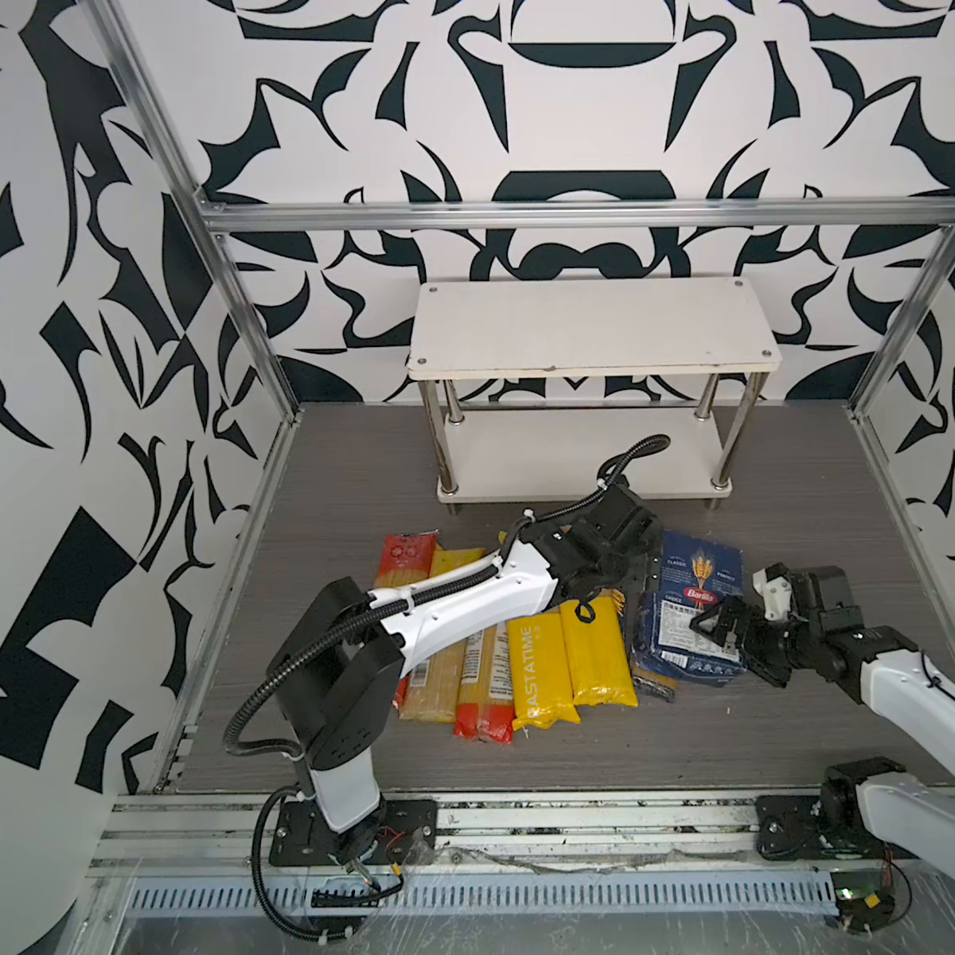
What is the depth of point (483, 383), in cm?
124.2
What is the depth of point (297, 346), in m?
1.167
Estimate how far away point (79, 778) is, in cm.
71.8
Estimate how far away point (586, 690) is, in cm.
81.0
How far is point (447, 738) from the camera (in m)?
0.825
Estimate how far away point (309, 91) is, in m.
0.828
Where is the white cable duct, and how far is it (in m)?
(641, 891), 0.715 m
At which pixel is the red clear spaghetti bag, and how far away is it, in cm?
(485, 711), 81.4 cm
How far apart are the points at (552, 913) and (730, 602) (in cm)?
42.2
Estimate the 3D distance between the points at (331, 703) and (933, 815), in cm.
55.0
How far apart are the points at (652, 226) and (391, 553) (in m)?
0.685
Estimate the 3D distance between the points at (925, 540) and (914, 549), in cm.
3.9
